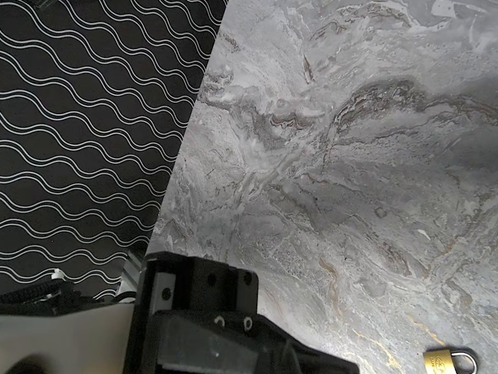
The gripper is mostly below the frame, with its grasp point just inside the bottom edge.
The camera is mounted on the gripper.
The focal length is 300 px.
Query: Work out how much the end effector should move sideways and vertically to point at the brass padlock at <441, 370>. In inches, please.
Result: right 6.0 in; down 6.6 in
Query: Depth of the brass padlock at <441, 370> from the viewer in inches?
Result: 10.6 in
